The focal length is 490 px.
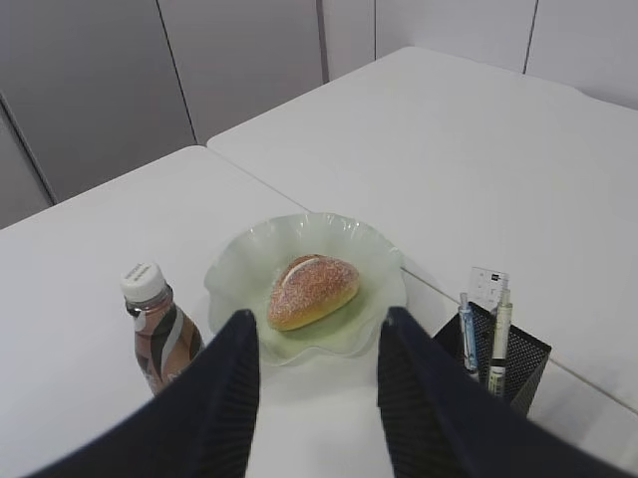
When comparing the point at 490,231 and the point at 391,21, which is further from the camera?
the point at 391,21

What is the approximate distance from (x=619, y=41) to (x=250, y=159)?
0.676 metres

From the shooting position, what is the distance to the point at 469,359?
1.308ft

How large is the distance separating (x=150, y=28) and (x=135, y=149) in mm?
310

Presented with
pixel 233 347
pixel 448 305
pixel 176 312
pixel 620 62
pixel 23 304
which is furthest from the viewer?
pixel 620 62

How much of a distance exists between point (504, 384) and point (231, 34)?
113.2 cm

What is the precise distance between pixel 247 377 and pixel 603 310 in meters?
0.543

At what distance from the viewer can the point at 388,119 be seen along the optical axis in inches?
36.01

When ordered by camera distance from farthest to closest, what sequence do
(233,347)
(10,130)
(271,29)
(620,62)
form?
1. (271,29)
2. (10,130)
3. (620,62)
4. (233,347)

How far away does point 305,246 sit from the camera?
0.612 m

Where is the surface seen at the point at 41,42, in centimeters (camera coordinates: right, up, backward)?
(-59.6, 37.8, -105.1)

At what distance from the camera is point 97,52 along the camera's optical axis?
1130mm

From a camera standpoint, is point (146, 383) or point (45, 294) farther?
point (45, 294)

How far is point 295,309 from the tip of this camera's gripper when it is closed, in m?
0.390

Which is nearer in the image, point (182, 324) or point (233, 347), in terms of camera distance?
point (233, 347)

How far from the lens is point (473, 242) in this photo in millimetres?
635

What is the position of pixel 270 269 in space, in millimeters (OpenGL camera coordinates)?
(-62, -61, -598)

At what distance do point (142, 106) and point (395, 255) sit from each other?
3.108ft

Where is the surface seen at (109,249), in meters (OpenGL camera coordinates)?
(-0.294, -0.042, -0.683)

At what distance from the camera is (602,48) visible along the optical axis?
88.8 centimetres

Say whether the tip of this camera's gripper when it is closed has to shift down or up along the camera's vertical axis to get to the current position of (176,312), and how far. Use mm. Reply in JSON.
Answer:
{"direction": "down", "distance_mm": 54}

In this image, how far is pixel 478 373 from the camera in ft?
1.328

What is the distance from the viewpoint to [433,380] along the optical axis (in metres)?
0.084

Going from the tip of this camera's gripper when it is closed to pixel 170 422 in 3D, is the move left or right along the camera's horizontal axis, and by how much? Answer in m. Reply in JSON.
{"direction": "left", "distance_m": 0.021}

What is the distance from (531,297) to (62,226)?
0.655 metres

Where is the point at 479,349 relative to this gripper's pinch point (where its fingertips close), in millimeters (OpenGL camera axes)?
(133, -82, -286)

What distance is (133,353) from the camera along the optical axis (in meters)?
0.536
